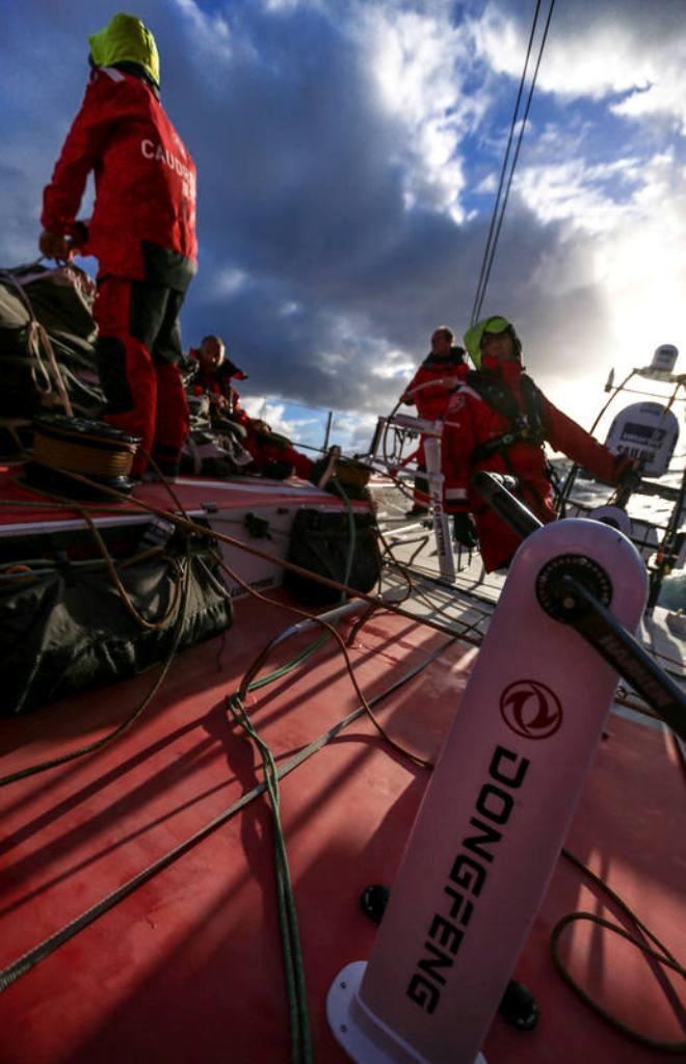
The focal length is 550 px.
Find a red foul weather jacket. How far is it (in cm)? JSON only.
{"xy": [126, 178], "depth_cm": 195.4}
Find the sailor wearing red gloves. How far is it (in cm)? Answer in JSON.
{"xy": [131, 234], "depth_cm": 196.0}
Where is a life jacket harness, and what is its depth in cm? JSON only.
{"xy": [509, 410], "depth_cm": 277.3}
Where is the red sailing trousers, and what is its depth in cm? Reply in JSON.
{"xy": [142, 367], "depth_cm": 200.4}
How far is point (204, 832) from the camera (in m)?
1.214
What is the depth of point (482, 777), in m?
0.793
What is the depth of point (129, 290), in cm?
199.0
